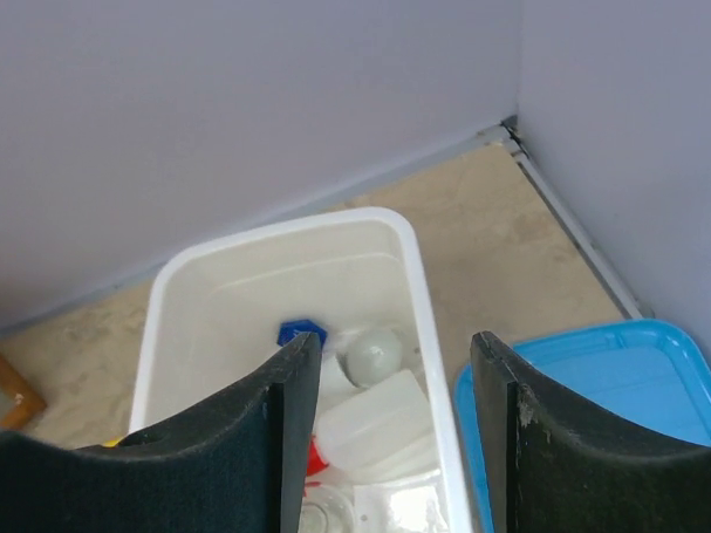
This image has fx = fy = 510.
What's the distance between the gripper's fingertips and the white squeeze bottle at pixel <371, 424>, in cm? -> 35
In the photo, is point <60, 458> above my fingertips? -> no
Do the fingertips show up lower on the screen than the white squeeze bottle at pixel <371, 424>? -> no
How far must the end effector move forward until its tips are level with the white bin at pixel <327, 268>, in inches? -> 9
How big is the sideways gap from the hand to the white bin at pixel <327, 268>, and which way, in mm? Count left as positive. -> +67
